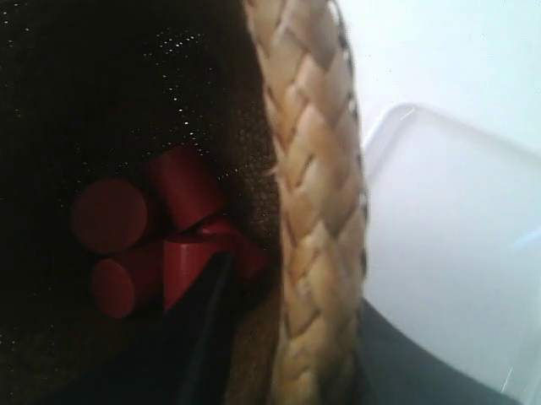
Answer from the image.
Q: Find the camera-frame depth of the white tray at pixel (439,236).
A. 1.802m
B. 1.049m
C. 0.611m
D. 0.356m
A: D
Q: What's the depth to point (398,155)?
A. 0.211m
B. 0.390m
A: B
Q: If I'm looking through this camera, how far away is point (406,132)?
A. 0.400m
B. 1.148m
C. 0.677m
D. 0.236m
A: A
